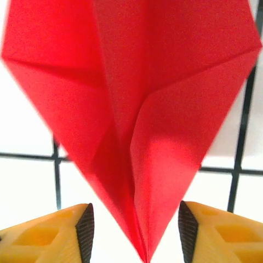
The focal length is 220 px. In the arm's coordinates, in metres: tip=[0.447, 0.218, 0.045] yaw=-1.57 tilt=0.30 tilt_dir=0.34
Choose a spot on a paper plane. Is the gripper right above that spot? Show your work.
Paper plane: at (137, 109)
Spot straight below the gripper: (138, 202)
Offset right in the image ≈ 0.001 m
Offset up in the image ≈ 0.044 m
Image right, in the arm's axes = (cos(yaw), sin(yaw)) = (cos(-1.57), sin(-1.57)) = (0.001, -1.000)
Image up, in the arm's axes = (-sin(yaw), cos(yaw)) = (1.000, 0.001)
Move = offset right × image right + offset up × image up = 0.001 × (0.001, -1.000) + 0.044 × (1.000, 0.001) = (0.044, -0.001) m
Target = tip + move = (0.447, 0.218) + (0.044, -0.001) = (0.491, 0.217) m
Distance to move = √(0.044² + (-0.001)²) = 0.044 m
Lined up (within 0.02 m)? 0.044 ≥ 0.02, so no
